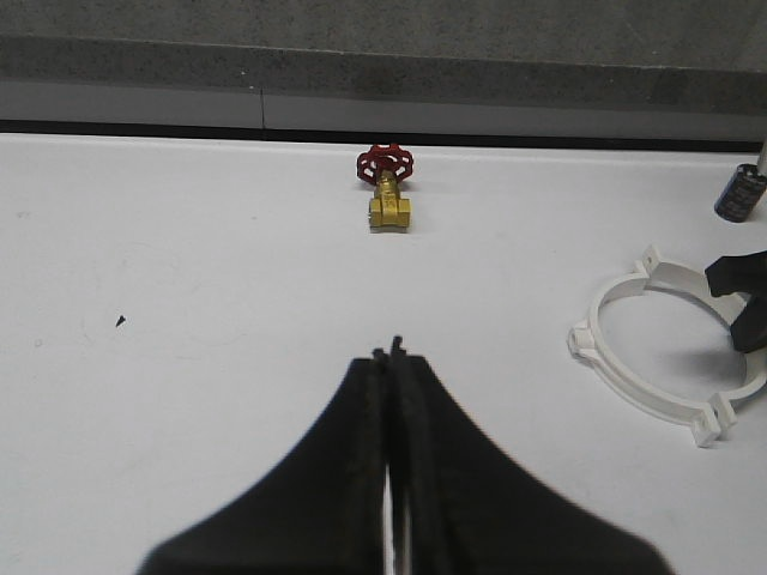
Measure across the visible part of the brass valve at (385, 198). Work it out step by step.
Actual size ≈ 7.5 cm
Endpoints: (385, 146), (385, 229)
Size in the image = 229 - 146 = 83 px
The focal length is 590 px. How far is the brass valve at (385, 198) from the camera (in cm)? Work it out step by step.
Depth = focal length × actual size / size in the image = 590 × 7.5 / 83 = 53.3 cm
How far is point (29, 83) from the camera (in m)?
0.533
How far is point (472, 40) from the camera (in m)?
0.565
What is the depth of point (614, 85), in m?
0.565
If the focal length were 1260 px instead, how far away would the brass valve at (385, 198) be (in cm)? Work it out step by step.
Depth = focal length × actual size / size in the image = 1260 × 7.5 / 83 = 113.9 cm
